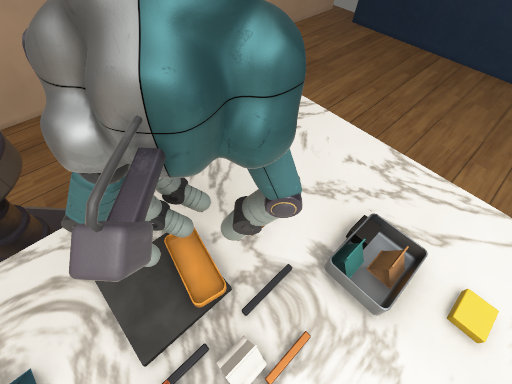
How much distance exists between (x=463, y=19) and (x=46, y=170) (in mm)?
3937

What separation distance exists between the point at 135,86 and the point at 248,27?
2.31 inches

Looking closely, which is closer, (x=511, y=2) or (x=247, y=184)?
(x=247, y=184)

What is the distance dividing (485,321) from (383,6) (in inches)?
149.56

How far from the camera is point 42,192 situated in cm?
159.9

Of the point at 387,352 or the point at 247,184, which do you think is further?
the point at 247,184

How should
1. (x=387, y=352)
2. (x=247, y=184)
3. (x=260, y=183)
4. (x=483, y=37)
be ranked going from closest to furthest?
(x=260, y=183), (x=387, y=352), (x=247, y=184), (x=483, y=37)

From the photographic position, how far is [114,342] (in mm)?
340

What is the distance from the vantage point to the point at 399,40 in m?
3.14

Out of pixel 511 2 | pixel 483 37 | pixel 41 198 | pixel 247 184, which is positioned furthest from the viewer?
pixel 483 37

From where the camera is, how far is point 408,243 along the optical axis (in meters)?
0.42

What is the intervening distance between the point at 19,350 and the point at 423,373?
51.7 cm

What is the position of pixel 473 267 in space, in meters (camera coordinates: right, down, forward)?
(0.354, 0.123, 0.423)

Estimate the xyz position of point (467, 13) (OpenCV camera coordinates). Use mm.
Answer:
(2104, -1776, 2583)

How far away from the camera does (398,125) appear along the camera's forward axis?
213.9 centimetres

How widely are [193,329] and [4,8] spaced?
229.4 centimetres

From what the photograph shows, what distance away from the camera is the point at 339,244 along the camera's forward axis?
0.44 m

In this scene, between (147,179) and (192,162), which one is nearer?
(147,179)

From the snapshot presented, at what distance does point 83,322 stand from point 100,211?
0.26m

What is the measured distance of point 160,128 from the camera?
0.359 ft

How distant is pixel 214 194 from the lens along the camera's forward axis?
491 mm

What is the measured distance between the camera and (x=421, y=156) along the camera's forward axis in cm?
192.6

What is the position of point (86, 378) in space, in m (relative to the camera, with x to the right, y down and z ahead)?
(-0.207, 0.227, 0.316)
